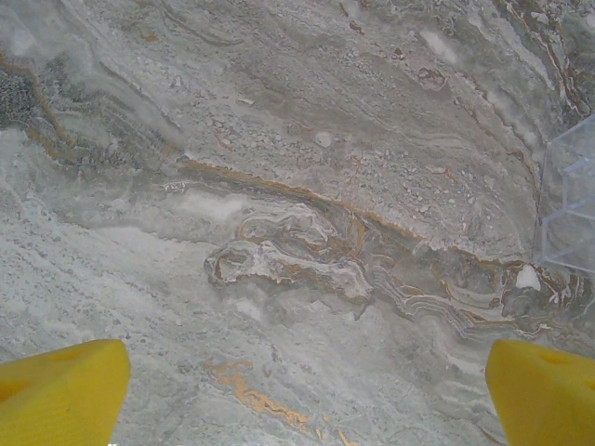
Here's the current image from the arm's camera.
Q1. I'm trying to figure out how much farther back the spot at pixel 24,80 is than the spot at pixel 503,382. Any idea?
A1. 111 millimetres

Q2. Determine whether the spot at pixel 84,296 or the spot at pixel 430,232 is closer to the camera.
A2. The spot at pixel 84,296

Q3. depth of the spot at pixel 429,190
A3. 249 millimetres

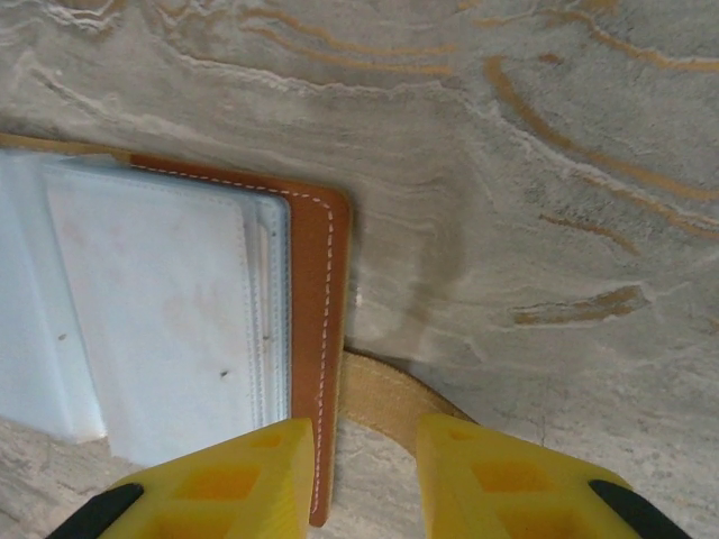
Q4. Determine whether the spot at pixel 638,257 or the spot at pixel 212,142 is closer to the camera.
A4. The spot at pixel 638,257

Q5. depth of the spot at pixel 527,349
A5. 94 millimetres

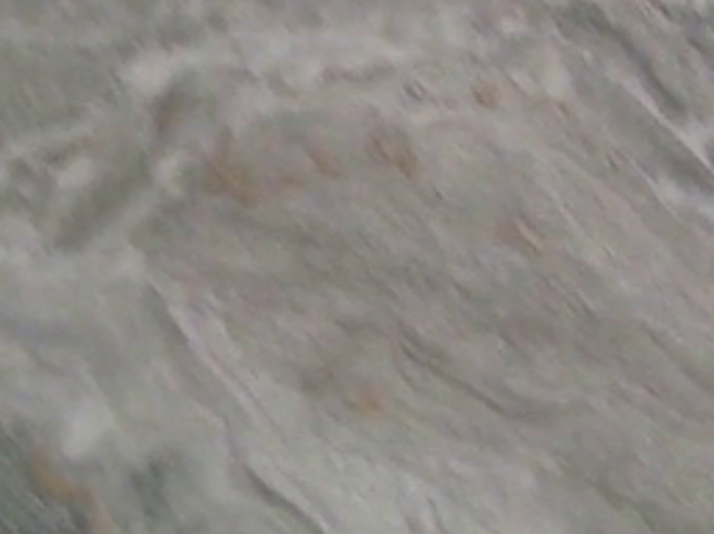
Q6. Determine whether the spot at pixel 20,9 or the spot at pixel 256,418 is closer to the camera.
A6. The spot at pixel 256,418

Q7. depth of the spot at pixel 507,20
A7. 328 millimetres

